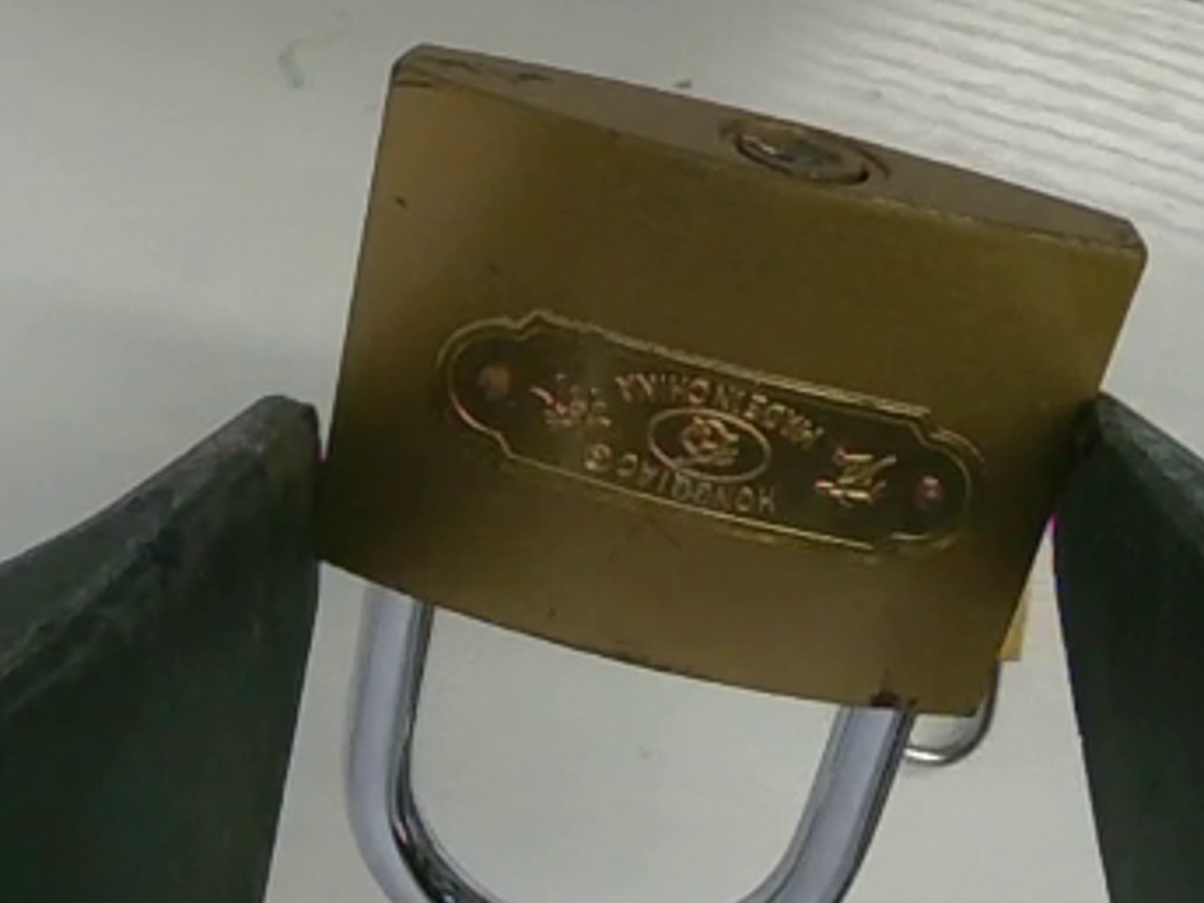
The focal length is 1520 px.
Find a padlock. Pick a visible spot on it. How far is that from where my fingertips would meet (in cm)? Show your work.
Where the fingertips would meet: pixel (690, 422), depth ~ 14.9 cm
Padlock: pixel (733, 334), depth ~ 12.9 cm
Forward = object depth - fingertip depth = 12.9 - 14.9 = -2.0 cm
Right of the fingertips ~ 0.4 cm
Down from the fingertips ~ -1.0 cm
Distance = sqrt(forward**2 + right**2 + down**2) = sqrt((-2.0)**2 + 0.4**2 + (-1.0)**2) = 2.3 cm
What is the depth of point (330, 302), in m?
0.353
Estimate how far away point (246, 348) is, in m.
0.352
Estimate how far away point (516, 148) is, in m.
0.128
